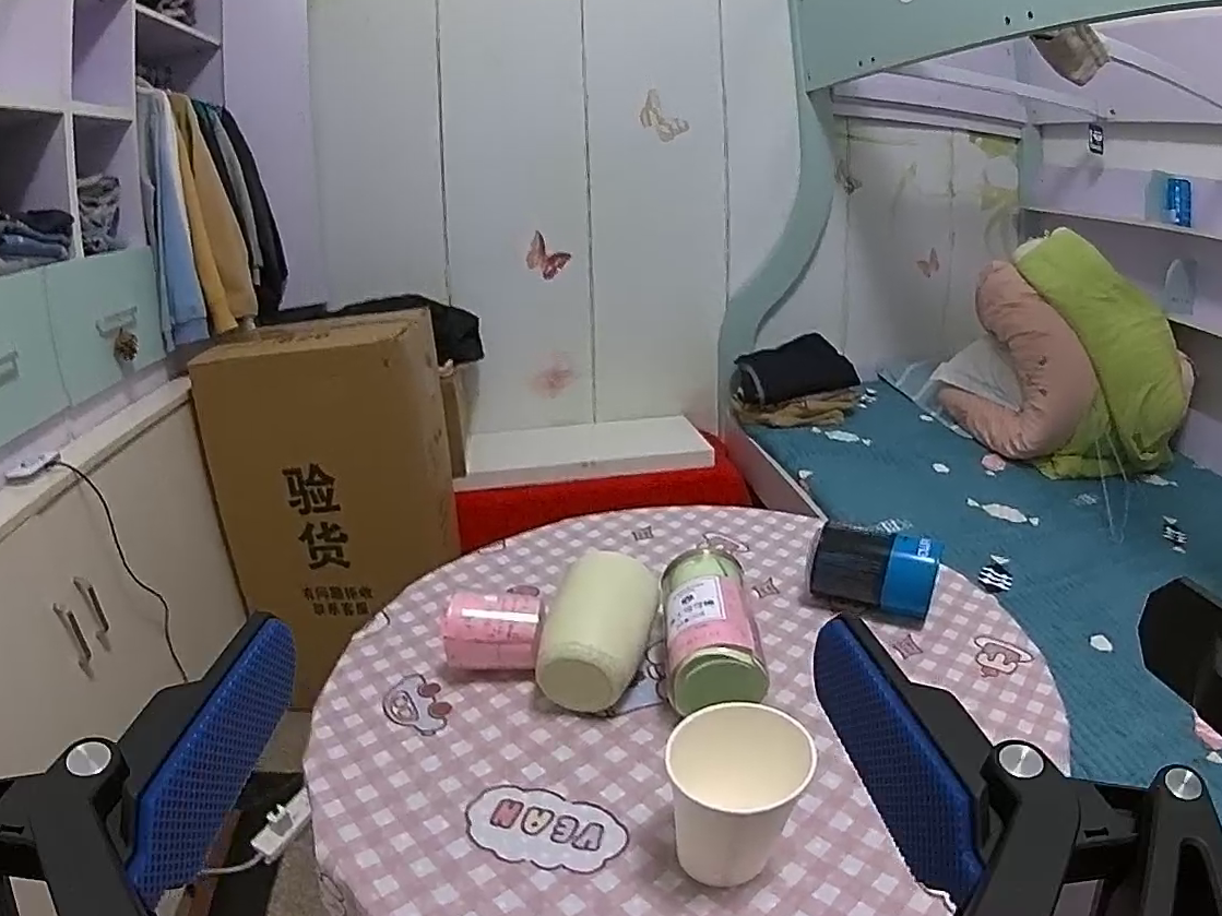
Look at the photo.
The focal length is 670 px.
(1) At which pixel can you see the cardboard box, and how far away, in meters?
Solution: (x=325, y=483), 1.24 m
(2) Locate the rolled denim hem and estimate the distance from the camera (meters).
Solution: no rolled denim hem in this image
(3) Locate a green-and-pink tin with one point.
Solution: (x=710, y=641)
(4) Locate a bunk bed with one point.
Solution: (x=1046, y=515)
